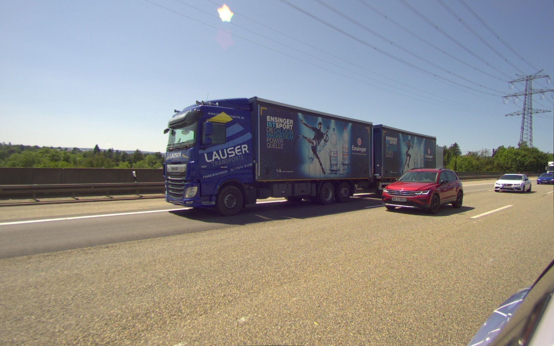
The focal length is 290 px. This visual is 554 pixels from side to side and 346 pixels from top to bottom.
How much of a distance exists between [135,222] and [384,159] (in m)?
12.7

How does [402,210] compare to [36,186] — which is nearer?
[402,210]

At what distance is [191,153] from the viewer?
857cm

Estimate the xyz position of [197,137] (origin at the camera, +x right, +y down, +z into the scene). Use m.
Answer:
(-2.28, -0.91, 8.57)

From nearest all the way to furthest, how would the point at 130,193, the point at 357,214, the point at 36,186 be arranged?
1. the point at 357,214
2. the point at 36,186
3. the point at 130,193

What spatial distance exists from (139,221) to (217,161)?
9.07 feet

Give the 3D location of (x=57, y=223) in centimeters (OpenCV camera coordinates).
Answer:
(-583, 139, 775)

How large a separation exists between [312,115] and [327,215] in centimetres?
434

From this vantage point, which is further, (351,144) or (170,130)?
(351,144)

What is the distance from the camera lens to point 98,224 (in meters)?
7.52

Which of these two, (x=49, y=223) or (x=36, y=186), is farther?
(x=36, y=186)

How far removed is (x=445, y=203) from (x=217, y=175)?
27.6 ft

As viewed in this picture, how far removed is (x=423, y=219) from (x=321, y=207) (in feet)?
12.5

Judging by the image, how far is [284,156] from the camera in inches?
427

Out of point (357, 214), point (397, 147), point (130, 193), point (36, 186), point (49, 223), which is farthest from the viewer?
point (397, 147)

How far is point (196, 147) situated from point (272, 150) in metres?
2.92

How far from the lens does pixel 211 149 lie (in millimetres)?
8865

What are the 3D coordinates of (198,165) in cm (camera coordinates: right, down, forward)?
(-224, -12, 858)

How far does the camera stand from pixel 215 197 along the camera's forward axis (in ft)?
29.3

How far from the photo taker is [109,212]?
9.59 m

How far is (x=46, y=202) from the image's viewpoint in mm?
11460

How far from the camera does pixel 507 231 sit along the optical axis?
288 inches

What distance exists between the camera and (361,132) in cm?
1427
